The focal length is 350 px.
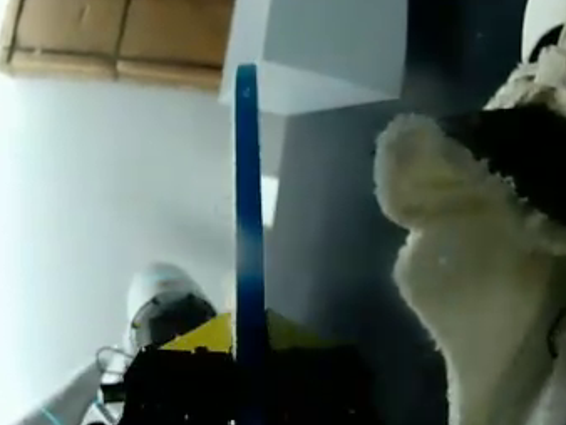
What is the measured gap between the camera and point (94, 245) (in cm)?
137.7

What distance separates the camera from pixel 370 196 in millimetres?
362

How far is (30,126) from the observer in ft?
3.990

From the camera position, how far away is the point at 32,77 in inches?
46.41

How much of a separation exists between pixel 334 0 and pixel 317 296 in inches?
14.01

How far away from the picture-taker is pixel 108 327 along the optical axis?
1452 millimetres

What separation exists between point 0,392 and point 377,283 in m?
2.116

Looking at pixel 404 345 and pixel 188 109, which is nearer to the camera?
pixel 404 345

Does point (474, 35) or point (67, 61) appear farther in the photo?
point (67, 61)

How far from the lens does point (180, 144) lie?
55.66 inches

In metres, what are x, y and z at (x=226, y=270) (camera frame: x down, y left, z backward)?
(0.261, 0.250, -1.574)

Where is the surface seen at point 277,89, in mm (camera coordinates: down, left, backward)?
(-143, 6, -398)

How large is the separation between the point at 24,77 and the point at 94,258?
0.878 metres

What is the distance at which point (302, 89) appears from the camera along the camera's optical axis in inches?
14.95

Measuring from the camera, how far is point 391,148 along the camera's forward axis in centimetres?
10.5

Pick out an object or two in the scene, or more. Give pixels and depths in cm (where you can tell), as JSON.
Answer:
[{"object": "thin blue strip", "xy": [246, 225], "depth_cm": 9.5}, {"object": "fleece-lined shoe", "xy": [553, 276]}]

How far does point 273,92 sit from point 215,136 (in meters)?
1.062

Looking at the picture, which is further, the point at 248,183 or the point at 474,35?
the point at 474,35
